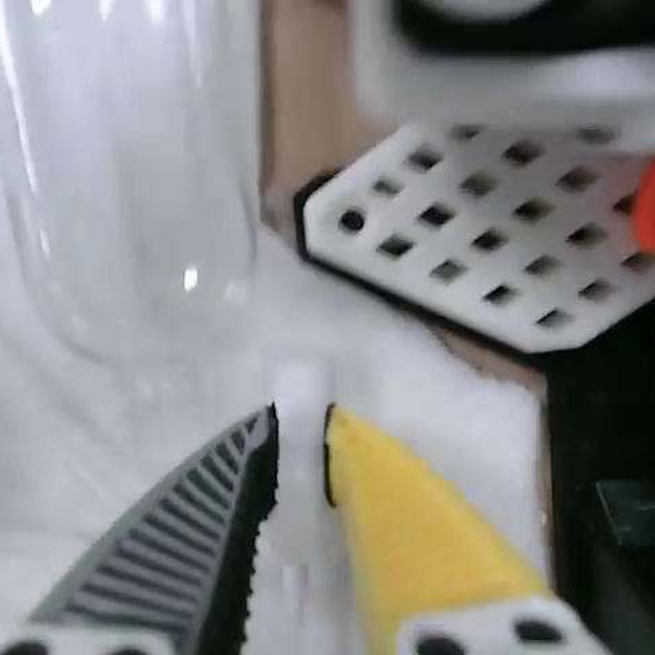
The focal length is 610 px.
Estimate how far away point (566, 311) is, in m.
0.108
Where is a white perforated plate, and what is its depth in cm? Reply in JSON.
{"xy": [500, 231], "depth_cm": 10.6}
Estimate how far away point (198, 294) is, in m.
0.132
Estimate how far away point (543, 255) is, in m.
0.106
